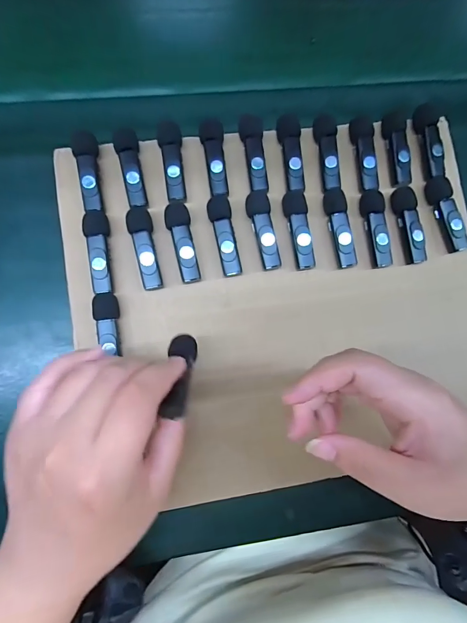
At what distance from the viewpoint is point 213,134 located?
28.9 centimetres

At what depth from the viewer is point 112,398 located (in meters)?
0.174

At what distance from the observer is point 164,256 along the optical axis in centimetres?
28.7

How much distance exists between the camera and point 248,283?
0.958ft

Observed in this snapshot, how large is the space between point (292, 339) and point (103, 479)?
18.6 cm

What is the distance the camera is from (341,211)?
29.0cm

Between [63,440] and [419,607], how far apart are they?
23.4 centimetres

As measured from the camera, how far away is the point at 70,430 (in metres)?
0.166

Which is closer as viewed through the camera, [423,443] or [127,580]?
[423,443]

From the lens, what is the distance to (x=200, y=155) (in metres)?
0.295

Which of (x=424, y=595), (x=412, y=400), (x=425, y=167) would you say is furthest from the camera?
(x=425, y=167)

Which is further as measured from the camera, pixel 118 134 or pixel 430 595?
pixel 118 134

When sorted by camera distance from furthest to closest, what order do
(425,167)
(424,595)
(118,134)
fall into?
(425,167)
(118,134)
(424,595)

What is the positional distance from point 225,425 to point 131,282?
0.454 ft

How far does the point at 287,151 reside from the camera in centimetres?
29.1

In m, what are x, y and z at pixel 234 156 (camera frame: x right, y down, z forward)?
(0.001, -0.131, 0.296)

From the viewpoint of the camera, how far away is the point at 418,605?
21.7 cm

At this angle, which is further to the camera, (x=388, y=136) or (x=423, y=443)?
(x=388, y=136)

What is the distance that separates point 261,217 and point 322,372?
14.9 cm

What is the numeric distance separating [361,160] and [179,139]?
0.502ft

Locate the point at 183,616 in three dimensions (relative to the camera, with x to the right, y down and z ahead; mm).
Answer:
(-41, 247, 285)

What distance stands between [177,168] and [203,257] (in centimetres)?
7.2

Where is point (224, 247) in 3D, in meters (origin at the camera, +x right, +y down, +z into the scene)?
(-0.007, -0.050, 0.276)
